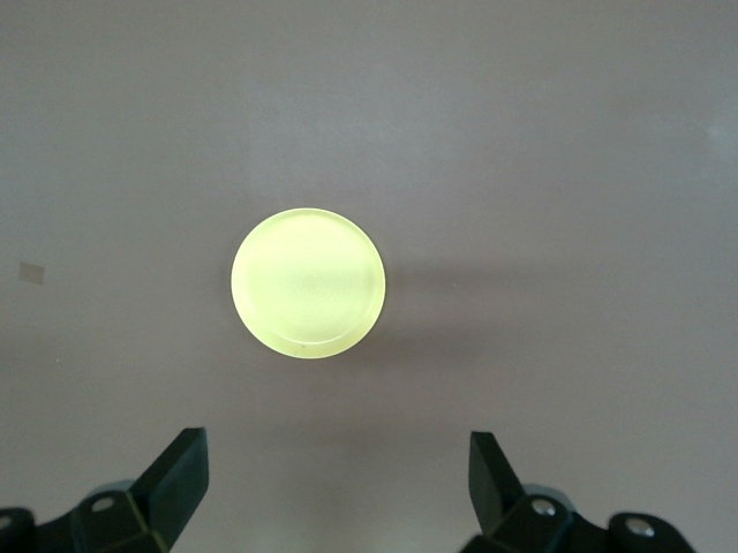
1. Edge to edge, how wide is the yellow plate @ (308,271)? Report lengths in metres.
Looks like 0.186 metres.
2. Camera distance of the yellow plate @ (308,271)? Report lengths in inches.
I'd estimate 21.8 inches.
